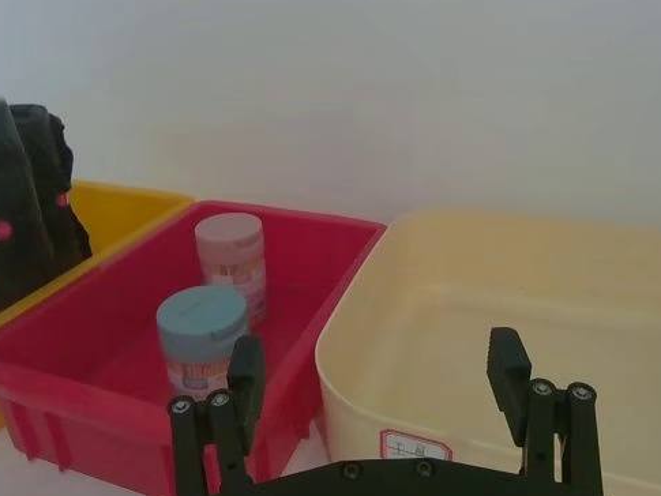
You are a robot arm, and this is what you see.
more remote of point (x=30, y=228) and point (x=77, y=130): point (x=77, y=130)
camera depth of point (x=469, y=21) (cm): 39.4
proximity winner point (x=224, y=105) vs point (x=504, y=493): point (x=504, y=493)
less depth (point (x=79, y=333) vs point (x=52, y=214)): point (x=79, y=333)
